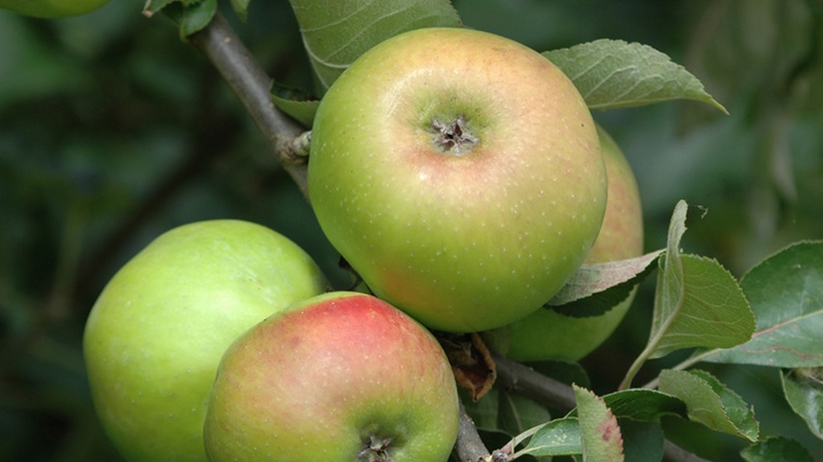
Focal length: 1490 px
**Question:** Can I get the width of the green apple at column 458, row 175 (cm)?
**Answer:** 7.5 cm

**Question:** Check which of the brown branch at column 673, row 452 and the green apple at column 458, row 175 is farther from the camera.
**Answer:** the brown branch

**Question:** Say how far the leaf at column 626, row 74 is from the green apple at column 458, row 175. Report lengths in cm.
**Answer:** 7.0 cm

